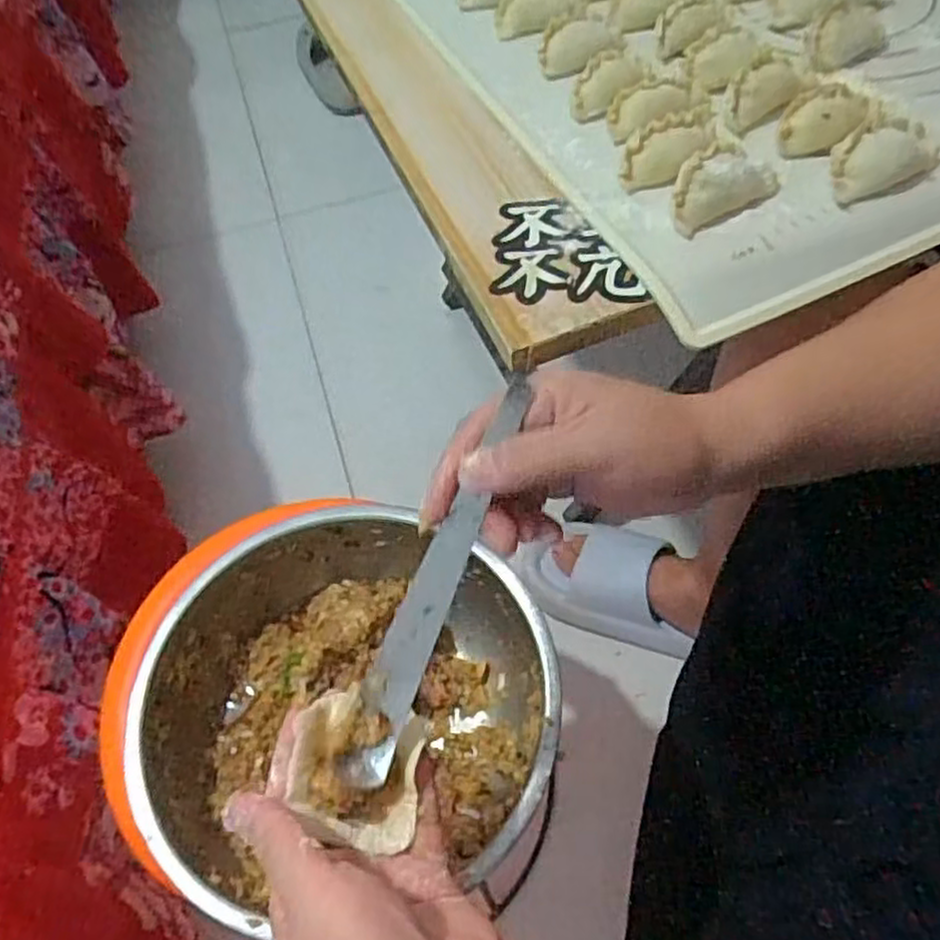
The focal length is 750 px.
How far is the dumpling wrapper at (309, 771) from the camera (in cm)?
31.3
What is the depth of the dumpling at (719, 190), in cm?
36.4
